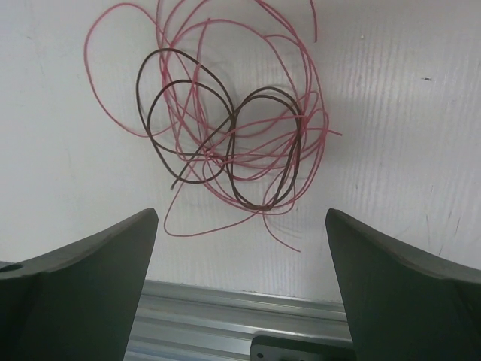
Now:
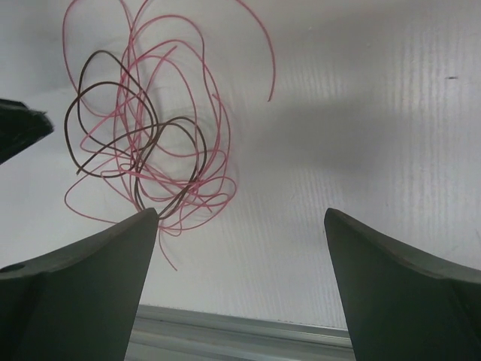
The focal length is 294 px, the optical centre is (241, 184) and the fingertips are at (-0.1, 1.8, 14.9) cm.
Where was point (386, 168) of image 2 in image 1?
[361, 154]
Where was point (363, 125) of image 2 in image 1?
[347, 112]
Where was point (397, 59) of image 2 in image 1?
[384, 55]
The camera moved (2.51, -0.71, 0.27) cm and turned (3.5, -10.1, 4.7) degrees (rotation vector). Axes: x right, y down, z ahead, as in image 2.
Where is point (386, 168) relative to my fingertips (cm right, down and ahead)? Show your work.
Same point in image 1: (361, 154)
Lens distortion: small
With the camera's turn undone = (361, 154) rotated by (-3.5, 10.1, -4.7) degrees = (423, 157)
Parallax in x = 423 − 386 = 37 px
Pixels from centre = 423 − 241 = 182 px
Depth = (focal length × move right − pixels from centre × move ahead) ÷ parallax = (294 × 2.51 − 182 × 0.27) ÷ 37 = (737.94 − 49.14) ÷ 37 = 688.8 ÷ 37 = 18.6 cm
Right of the camera = (x − centre x) × depth ÷ focal length = (386 − 241) × 18.6 ÷ 294 = 9.2 cm
Down from the camera = (y − centre y) × depth ÷ focal length = (168 − 184) × 18.6 ÷ 294 = -1.0 cm
Offset = (right, down, depth) − fingertips = (9.2, -1.0, 18.6) − (-0.1, 1.8, 14.9) = (9.3, -2.8, 3.7) cm
Between the fingers? no
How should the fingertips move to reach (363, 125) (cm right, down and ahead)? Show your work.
Same point in image 1: (347, 112)
Lens distortion: small
With the camera's turn undone = (347, 112) rotated by (-3.5, 10.1, -4.7) degrees = (402, 115)
Parallax in x = 402 − 363 = 39 px
Pixels from centre = 402 − 241 = 161 px
Depth = (focal length × move right − pixels from centre × move ahead) ÷ parallax = (294 × 2.51 − 161 × 0.27) ÷ 39 = (737.94 − 43.47) ÷ 39 = 694.47 ÷ 39 = 17.8 cm
Right of the camera = (x − centre x) × depth ÷ focal length = (363 − 241) × 17.8 ÷ 294 = 7.4 cm
Down from the camera = (y − centre y) × depth ÷ focal length = (125 − 184) × 17.8 ÷ 294 = -3.6 cm
Offset = (right, down, depth) − fingertips = (7.4, -3.6, 17.8) − (-0.1, 1.8, 14.9) = (7.5, -5.4, 2.9) cm
Between the fingers? no
